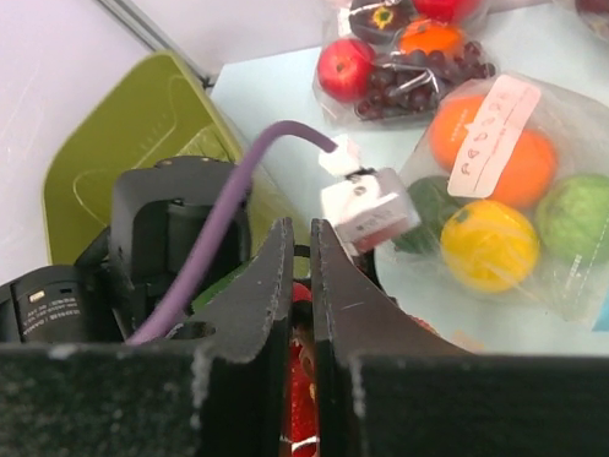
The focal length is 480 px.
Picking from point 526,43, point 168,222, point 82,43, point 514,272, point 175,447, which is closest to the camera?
point 175,447

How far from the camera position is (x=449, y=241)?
1.321 ft

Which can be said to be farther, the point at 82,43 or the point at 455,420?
the point at 82,43

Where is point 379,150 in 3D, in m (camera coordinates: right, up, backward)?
(0.094, 0.104, -0.582)

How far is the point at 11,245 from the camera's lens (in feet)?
2.069

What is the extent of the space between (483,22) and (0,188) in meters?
0.644

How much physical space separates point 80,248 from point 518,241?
563 mm

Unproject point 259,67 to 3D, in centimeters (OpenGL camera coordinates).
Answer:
(-7.6, 28.4, -80.1)

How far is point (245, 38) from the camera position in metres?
0.733

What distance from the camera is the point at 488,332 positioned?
0.427 m

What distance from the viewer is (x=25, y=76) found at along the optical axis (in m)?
0.631

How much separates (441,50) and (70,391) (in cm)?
53.7

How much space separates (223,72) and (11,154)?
38.8cm

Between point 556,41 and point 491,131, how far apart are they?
0.219m

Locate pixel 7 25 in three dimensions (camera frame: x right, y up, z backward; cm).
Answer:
(-39.4, 27.0, -61.0)

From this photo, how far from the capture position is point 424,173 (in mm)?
419

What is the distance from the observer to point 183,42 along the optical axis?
2.498 feet

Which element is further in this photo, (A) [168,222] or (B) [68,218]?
(B) [68,218]

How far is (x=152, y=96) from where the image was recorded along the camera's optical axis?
696 mm

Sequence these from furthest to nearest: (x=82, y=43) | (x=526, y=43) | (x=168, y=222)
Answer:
(x=82, y=43) → (x=526, y=43) → (x=168, y=222)

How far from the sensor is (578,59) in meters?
0.475

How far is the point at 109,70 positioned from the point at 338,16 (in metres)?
0.382

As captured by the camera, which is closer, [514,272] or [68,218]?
[514,272]
